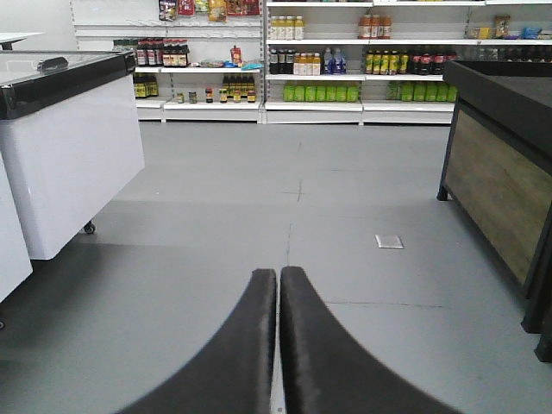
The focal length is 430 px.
Please tell me the depth of the point at <355, 329> as seen from the camera. Roughly 1.45 m.
Distance of the point at <308, 20> relative to the point at <403, 310>? 3.07 m or so.
Looking at this photo, what's the depth of the point at <308, 20>? 3.87 m from the camera.
